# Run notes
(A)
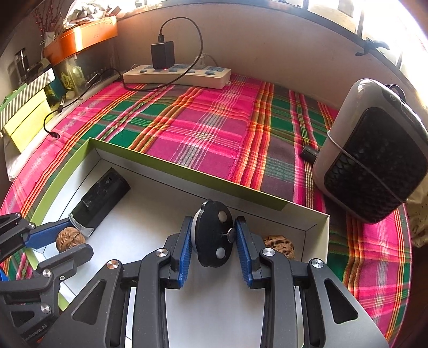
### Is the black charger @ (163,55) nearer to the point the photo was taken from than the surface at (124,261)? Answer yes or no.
No

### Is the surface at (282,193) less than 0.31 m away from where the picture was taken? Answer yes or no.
Yes

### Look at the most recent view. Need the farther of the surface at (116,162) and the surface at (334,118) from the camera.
The surface at (334,118)

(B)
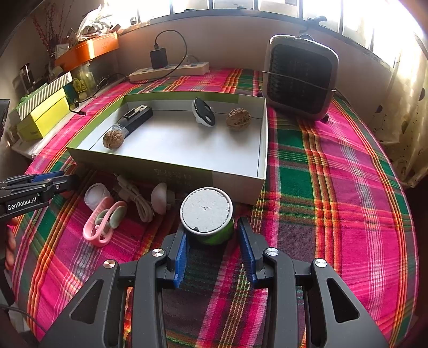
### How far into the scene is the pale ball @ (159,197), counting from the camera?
0.121 m

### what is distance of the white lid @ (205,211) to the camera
0.103 m

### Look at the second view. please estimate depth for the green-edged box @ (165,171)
0.129 m

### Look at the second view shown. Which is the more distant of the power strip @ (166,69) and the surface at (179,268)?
The power strip @ (166,69)

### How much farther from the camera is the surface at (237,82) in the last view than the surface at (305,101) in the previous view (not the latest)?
0.047 m

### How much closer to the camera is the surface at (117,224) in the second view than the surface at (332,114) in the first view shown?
0.156 m

